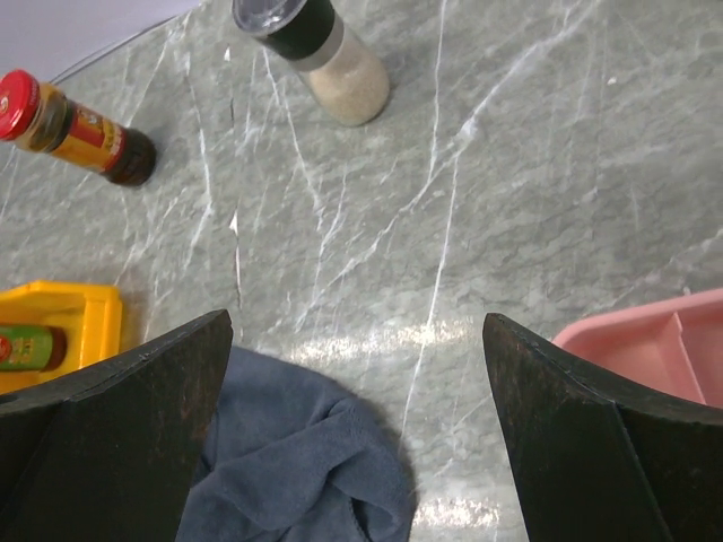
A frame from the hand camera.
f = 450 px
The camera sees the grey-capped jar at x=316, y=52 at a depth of 30.5 centimeters.
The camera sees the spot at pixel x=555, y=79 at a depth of 32.3 centimeters.
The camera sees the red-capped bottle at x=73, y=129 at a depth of 41.4 centimeters.
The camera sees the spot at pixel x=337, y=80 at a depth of 34.1 centimeters.
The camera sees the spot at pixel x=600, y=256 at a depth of 28.9 centimeters.
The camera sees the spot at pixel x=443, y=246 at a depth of 33.6 centimeters.
